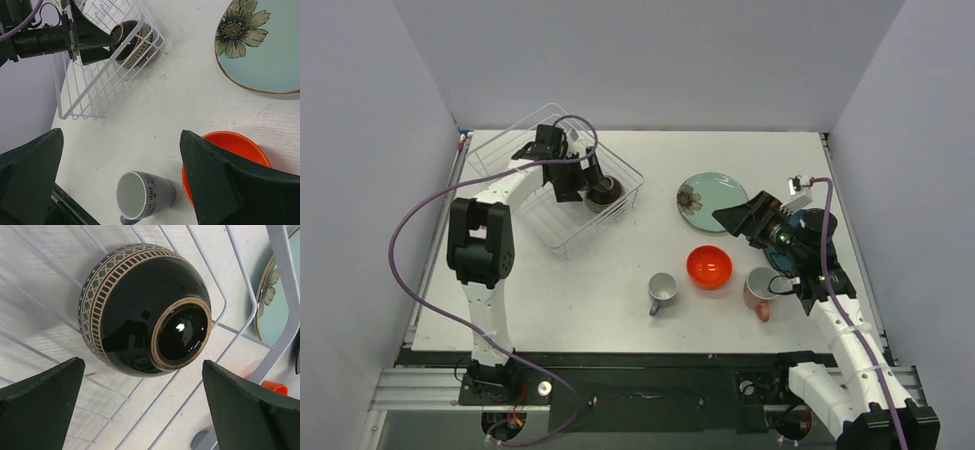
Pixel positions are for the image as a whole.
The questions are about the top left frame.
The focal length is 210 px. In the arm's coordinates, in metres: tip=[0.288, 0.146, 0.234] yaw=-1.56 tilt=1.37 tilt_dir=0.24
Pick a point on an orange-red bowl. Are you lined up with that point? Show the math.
Orange-red bowl: pixel (233, 146)
Spot straight below the gripper: (247, 163)
Gap right in the image ~ -0.001 m
Gap up in the image ~ 0.018 m
Image right, in the arm's axes = (cos(yaw), sin(yaw)) = (cos(-1.56), sin(-1.56)) = (0.011, -1.000)
Image up, in the arm's axes = (-sin(yaw), cos(yaw)) = (1.000, 0.011)
Move = gap right * image right + gap up * image up = -0.001 * (0.011, -1.000) + 0.018 * (1.000, 0.011) = (0.018, 0.001) m
Target = tip + move = (0.288, 0.146) + (0.018, 0.001) = (0.306, 0.147) m
Length of the move = sqrt(0.018**2 + 0.001**2) = 0.018 m
Lined up (within 0.02 m)? 0.018 < 0.02, so yes
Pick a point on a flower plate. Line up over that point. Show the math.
Flower plate: pixel (282, 43)
Spot straight below the gripper: (247, 163)
Gap right in the image ~ 0.080 m
Gap up in the image ~ 0.151 m
Image right, in the arm's axes = (cos(yaw), sin(yaw)) = (cos(-1.56), sin(-1.56)) = (0.011, -1.000)
Image up, in the arm's axes = (-sin(yaw), cos(yaw)) = (1.000, 0.011)
Move = gap right * image right + gap up * image up = 0.080 * (0.011, -1.000) + 0.151 * (1.000, 0.011) = (0.152, -0.078) m
Target = tip + move = (0.288, 0.146) + (0.152, -0.078) = (0.440, 0.068) m
Length of the move = sqrt(0.152**2 + (-0.078)**2) = 0.171 m
Lined up before the move (within 0.02 m)? 0.171 >= 0.02, so no
